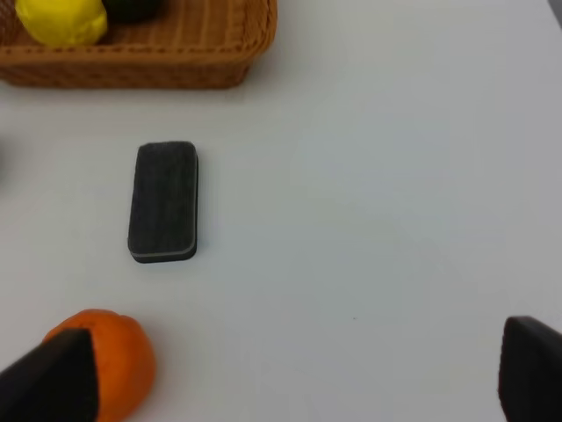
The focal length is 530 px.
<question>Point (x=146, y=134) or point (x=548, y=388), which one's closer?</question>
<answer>point (x=548, y=388)</answer>
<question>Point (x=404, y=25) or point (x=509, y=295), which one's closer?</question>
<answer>point (x=509, y=295)</answer>
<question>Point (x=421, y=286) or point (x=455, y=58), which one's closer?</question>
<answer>point (x=421, y=286)</answer>
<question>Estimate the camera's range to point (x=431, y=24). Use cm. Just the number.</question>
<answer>56.2</answer>
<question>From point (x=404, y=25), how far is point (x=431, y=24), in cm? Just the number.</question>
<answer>2.9</answer>
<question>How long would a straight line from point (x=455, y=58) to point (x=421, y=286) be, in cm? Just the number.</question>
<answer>25.6</answer>
